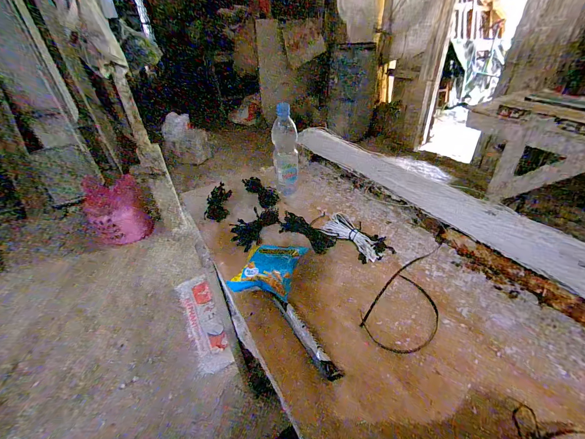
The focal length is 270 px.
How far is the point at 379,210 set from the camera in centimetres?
70.2

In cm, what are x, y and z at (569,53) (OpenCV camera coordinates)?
(154.1, -92.1, 150.0)

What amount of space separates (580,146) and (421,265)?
1.024 metres

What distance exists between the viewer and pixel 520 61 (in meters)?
1.829

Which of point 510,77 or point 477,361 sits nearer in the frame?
point 477,361

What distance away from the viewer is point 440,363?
1.300ft

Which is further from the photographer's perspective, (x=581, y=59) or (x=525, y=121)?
(x=581, y=59)

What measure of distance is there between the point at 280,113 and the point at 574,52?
1893 millimetres

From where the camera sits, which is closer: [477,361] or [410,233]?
[477,361]

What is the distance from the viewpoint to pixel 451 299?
478 mm

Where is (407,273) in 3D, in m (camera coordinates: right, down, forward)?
(0.226, 0.106, 0.528)

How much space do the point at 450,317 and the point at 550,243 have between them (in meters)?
0.227

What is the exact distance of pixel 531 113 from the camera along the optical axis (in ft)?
3.704

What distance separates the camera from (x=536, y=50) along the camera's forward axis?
5.623 ft

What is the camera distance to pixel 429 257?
0.561 m

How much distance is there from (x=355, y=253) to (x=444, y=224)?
194 mm

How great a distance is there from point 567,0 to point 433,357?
225.9 cm

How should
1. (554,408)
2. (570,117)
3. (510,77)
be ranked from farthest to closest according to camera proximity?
1. (510,77)
2. (570,117)
3. (554,408)

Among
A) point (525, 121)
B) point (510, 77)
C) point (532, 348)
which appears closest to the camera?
point (532, 348)

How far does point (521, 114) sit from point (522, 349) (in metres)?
1.169

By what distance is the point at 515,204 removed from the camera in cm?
123.3

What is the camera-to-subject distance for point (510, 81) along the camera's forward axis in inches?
74.72

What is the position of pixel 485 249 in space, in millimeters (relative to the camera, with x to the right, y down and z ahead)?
(367, 57, 513)
